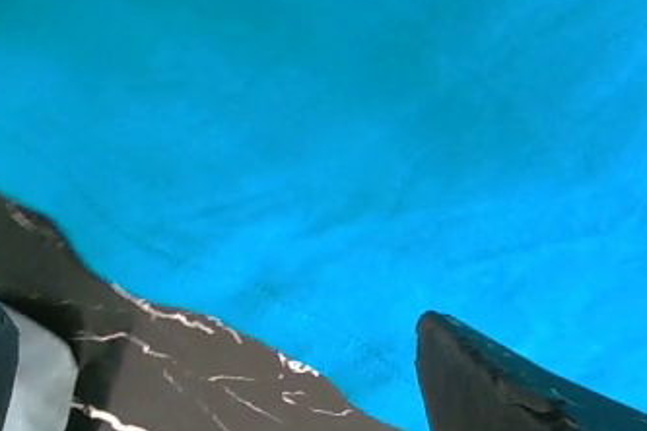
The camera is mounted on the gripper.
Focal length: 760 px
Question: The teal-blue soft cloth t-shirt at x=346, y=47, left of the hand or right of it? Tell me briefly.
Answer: Right.

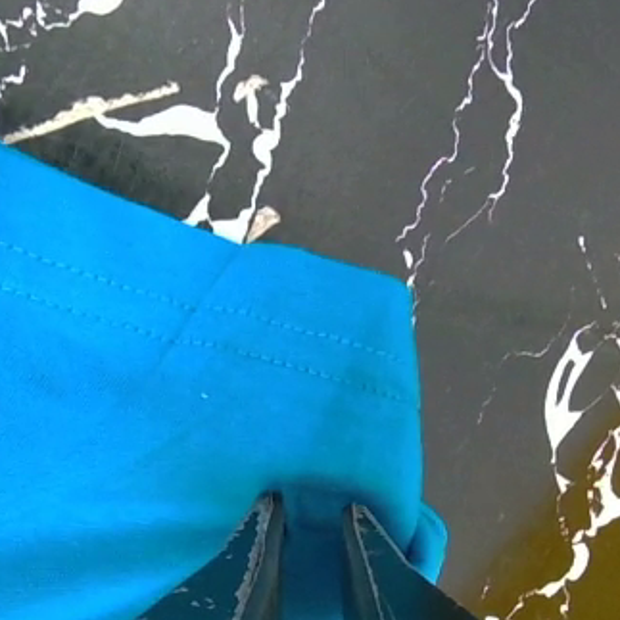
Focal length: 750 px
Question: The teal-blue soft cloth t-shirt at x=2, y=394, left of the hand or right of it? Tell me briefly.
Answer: Left.

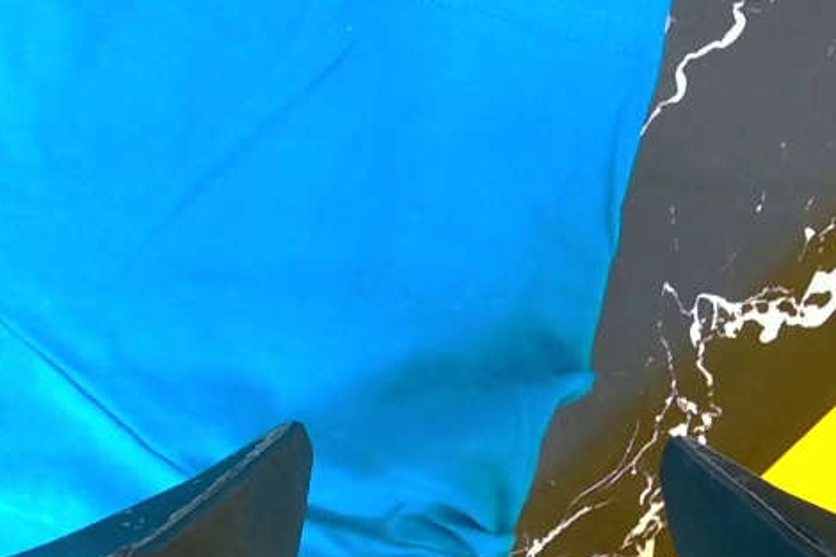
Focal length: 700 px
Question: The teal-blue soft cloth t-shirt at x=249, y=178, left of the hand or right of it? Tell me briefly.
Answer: Left.

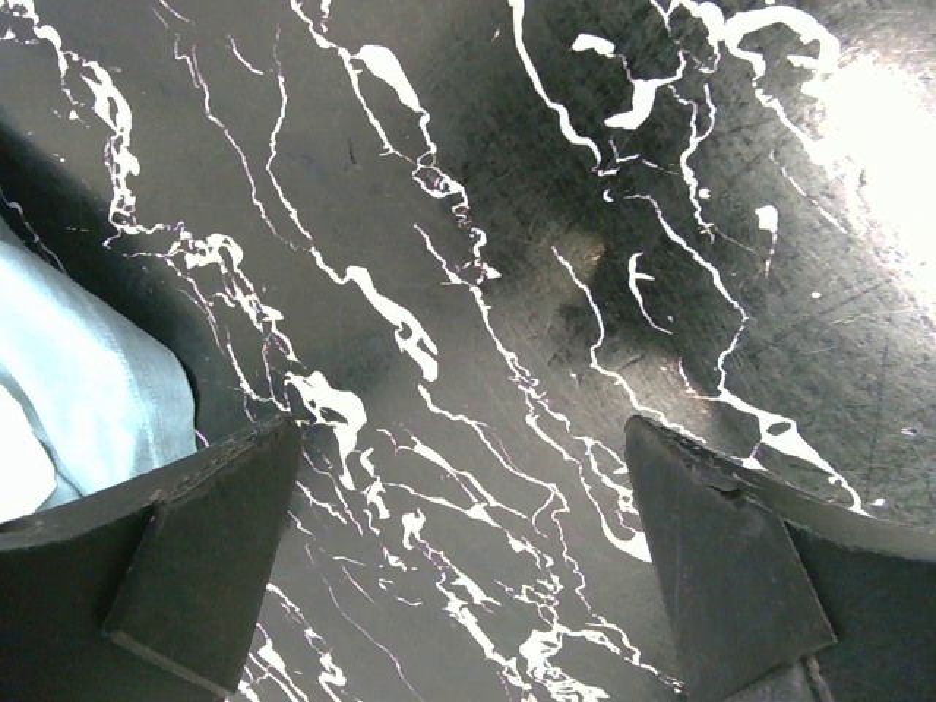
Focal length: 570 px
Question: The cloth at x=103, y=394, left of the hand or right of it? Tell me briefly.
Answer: Left.

